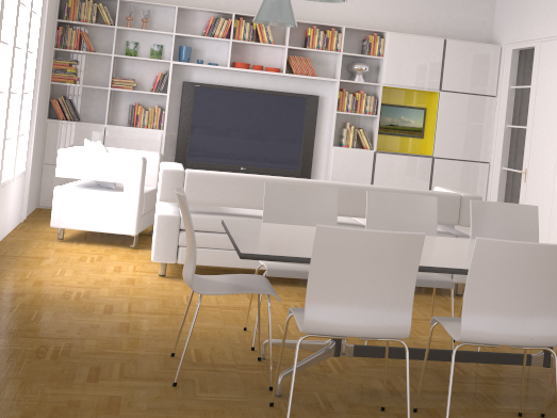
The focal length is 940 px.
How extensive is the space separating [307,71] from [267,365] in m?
6.53

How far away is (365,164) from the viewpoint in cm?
1145

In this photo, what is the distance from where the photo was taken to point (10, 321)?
5.73m

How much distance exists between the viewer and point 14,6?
7.92 metres

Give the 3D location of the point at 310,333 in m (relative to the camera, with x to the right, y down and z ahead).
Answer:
(0.14, 0.53, 4.11)

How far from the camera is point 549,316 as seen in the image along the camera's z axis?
421 cm

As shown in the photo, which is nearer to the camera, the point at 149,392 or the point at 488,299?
the point at 488,299

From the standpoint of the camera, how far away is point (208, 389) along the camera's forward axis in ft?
15.5

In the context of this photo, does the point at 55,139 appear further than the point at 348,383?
Yes

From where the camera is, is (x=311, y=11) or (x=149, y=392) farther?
(x=311, y=11)

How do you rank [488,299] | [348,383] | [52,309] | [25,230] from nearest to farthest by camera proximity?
[488,299]
[348,383]
[52,309]
[25,230]

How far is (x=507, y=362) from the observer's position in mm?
5212

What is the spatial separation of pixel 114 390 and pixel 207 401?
439 mm

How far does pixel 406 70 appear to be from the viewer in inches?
448

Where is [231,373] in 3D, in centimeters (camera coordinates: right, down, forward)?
(-24, 85, 504)

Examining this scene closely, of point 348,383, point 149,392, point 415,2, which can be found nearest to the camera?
point 149,392

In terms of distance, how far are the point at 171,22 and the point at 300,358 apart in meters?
6.71

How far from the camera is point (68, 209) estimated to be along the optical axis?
8705 mm

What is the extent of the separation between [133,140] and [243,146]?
1.31 metres

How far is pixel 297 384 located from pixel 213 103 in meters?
6.81

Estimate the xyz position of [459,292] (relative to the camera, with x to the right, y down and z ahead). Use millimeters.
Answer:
(1502, 691, 7851)

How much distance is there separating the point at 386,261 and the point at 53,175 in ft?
25.0

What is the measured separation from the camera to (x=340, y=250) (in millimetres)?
3988
